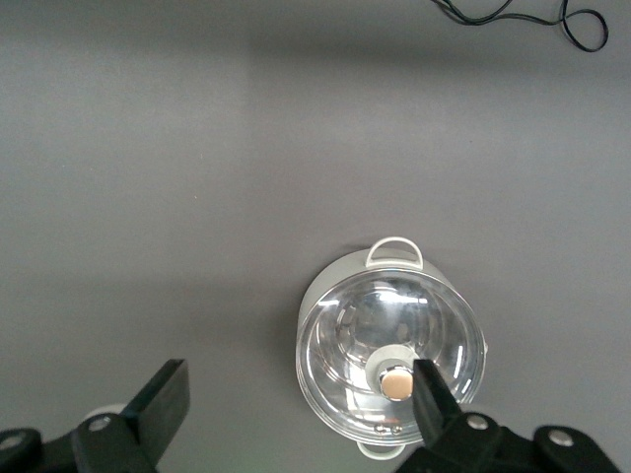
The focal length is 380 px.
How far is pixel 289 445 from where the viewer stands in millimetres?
650

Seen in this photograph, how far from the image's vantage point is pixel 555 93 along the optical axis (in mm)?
557

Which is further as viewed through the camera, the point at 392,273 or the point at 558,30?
the point at 558,30

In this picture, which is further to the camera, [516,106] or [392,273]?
[516,106]

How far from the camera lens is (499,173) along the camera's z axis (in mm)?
576

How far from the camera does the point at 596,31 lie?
544mm

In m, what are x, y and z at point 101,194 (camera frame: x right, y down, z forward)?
(-0.335, -0.067, 0.584)

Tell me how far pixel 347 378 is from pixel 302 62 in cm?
46.6

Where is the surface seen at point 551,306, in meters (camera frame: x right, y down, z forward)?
(0.374, 0.111, 0.607)

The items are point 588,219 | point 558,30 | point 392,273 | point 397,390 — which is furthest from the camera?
point 588,219

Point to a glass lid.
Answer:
(388, 355)

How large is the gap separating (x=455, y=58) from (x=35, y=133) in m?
0.635

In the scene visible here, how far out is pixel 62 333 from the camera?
0.619m

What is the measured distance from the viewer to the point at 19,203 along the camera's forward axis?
58.7 centimetres

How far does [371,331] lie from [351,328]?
0.031m

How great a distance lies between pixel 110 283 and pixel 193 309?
0.453 ft

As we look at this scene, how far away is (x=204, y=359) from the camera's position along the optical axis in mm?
625

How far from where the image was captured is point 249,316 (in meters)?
0.613
